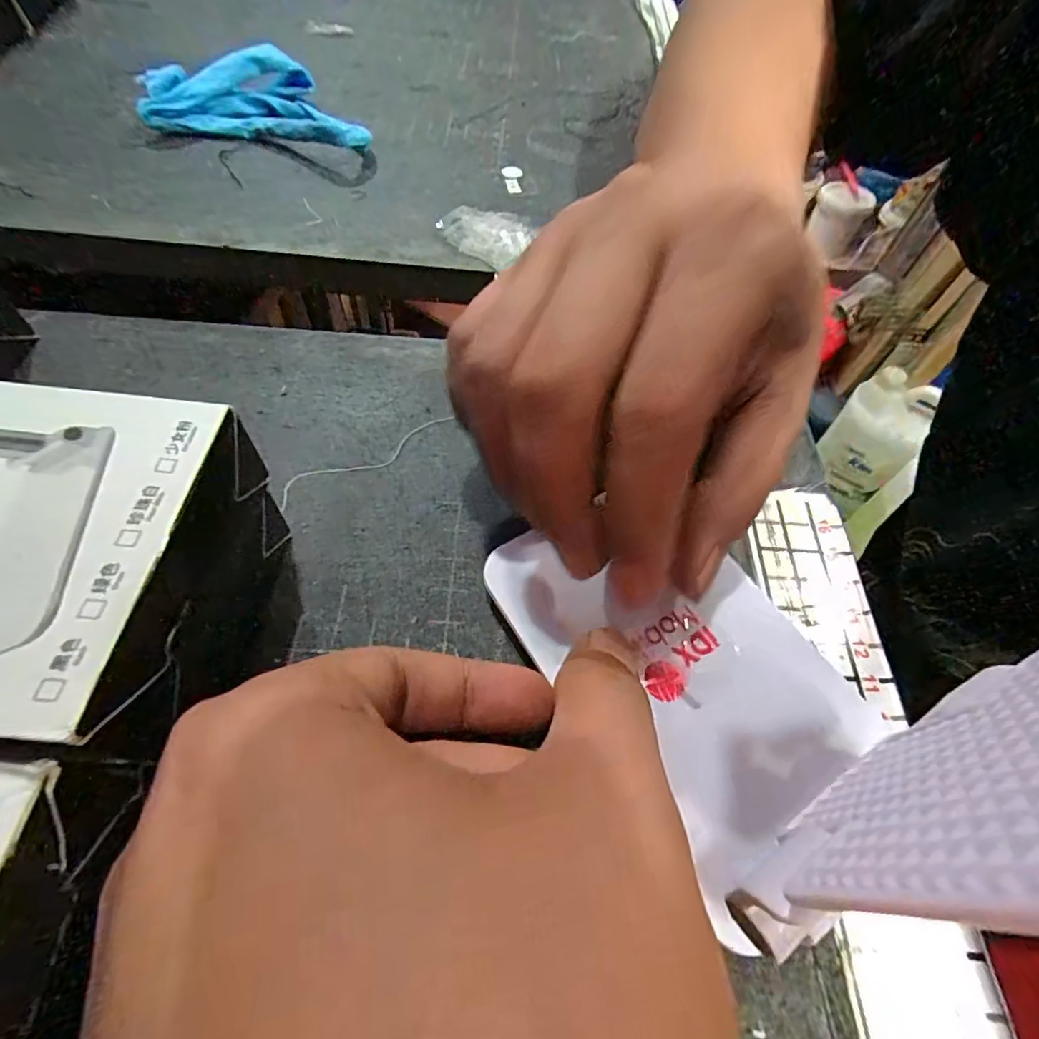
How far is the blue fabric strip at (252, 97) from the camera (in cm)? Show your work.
Opposite edges: (135, 107), (367, 128)
Physical size: about 12.0 cm
Apparent size = sqrt((367 - 135)^2 + (128 - 107)^2) = 233 px
Focal length: about 540 px
Distance = focal length * physical size / apparent size = 540 * 12.0 / 233 = 27.8 cm
